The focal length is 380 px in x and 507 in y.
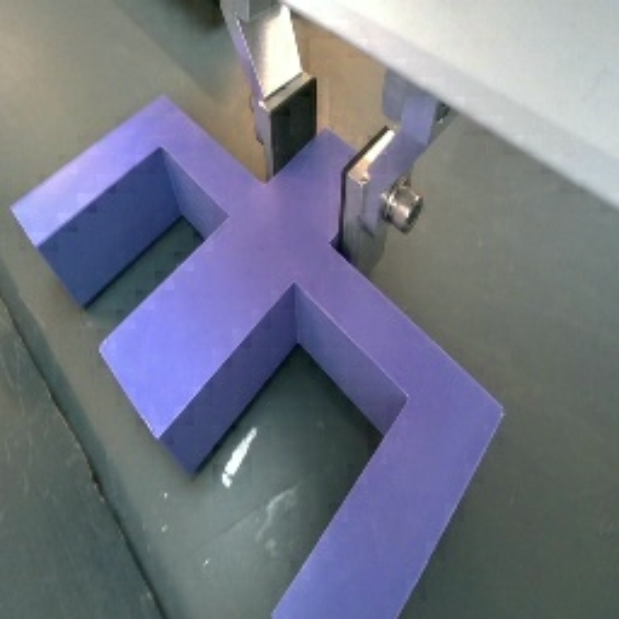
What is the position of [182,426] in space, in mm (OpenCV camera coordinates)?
(-33, 25, 105)

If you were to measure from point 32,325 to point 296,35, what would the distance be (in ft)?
0.596

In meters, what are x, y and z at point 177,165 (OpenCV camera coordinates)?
(-0.047, -0.041, 0.143)

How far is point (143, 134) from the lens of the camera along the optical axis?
0.148 meters

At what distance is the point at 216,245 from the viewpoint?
0.404ft

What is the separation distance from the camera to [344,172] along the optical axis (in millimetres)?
112

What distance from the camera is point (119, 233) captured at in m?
0.150

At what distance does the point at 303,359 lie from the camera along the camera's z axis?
14.5 cm

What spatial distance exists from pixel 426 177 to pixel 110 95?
0.172 meters

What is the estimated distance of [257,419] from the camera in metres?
0.136

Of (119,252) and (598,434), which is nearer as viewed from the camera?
(598,434)

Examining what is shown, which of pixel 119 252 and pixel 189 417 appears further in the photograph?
pixel 119 252

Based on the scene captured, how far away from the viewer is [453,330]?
149 mm

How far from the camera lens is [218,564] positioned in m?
0.118

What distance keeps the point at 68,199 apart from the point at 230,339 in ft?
0.254

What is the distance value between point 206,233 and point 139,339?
6.0 cm

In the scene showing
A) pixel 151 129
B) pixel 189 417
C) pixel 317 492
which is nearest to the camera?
pixel 189 417

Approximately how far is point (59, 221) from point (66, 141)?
0.082 m

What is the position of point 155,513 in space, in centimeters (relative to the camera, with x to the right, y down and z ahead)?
(-4.9, 5.1, 12.4)

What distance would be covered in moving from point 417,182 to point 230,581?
0.482ft

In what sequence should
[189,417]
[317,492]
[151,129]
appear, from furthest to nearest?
[151,129], [317,492], [189,417]

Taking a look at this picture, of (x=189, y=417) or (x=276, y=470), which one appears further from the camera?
(x=276, y=470)

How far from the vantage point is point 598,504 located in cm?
12.4
